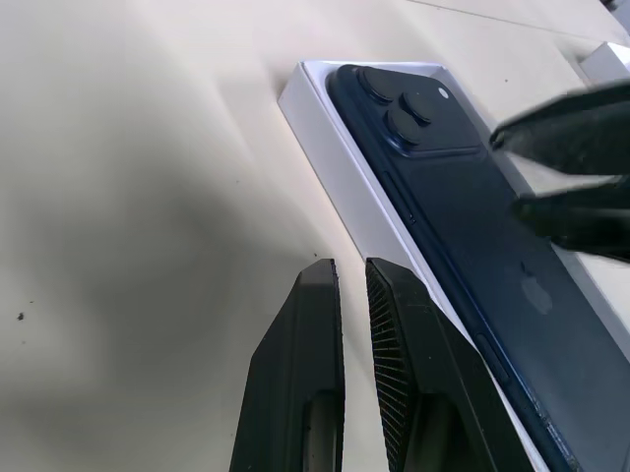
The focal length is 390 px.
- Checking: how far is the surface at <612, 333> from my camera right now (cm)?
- Close to 15.5 cm.
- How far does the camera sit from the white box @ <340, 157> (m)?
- The white box @ <340, 157> sits about 0.137 m away.
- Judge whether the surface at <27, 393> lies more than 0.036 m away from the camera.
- Yes.
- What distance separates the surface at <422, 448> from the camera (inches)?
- It's roughly 2.4 in from the lens.
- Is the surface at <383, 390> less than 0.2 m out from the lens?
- Yes.
